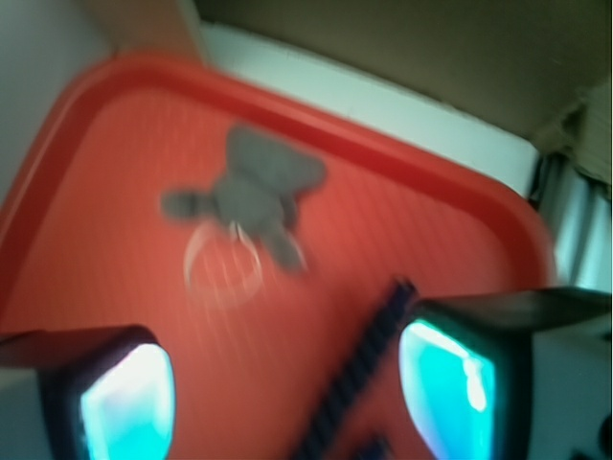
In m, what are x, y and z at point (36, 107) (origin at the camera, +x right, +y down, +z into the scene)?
(-0.149, -0.074, 0.172)

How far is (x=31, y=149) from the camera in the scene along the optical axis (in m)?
0.17

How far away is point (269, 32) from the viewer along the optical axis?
0.634 feet

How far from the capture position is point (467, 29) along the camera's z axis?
139 millimetres

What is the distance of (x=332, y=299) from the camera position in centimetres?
16.9

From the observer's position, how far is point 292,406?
160 millimetres

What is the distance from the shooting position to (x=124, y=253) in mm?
177

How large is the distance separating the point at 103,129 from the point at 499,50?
0.732ft

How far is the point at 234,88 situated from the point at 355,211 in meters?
0.10

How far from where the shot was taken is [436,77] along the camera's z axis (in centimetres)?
17.3

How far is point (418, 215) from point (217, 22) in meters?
0.18

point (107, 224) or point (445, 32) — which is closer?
point (445, 32)

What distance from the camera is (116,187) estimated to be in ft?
0.60

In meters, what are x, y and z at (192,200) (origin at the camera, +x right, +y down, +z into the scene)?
(-0.056, -0.019, 0.178)

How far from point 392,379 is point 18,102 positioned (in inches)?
9.91

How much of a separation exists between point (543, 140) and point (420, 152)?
8.0cm

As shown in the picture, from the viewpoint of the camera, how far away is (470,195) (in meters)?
0.17

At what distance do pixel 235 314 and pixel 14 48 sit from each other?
0.18m

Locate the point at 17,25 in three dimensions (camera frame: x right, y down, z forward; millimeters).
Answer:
(-143, -109, 142)

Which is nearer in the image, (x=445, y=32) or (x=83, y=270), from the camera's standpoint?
(x=445, y=32)

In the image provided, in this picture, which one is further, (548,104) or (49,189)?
(49,189)
